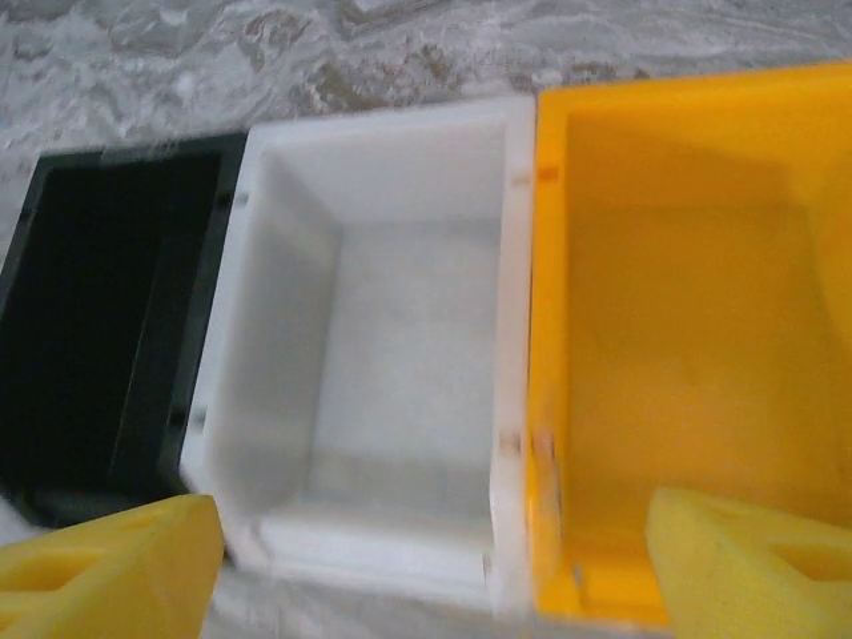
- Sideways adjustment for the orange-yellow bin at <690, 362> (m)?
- Right: 0.109m.
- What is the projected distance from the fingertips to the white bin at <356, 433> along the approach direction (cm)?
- 13.4cm.
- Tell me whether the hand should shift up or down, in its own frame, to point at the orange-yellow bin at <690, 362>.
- Down.
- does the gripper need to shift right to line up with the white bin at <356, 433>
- No.
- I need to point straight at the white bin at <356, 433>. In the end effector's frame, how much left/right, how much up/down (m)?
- Left: 0.035m / down: 0.084m.
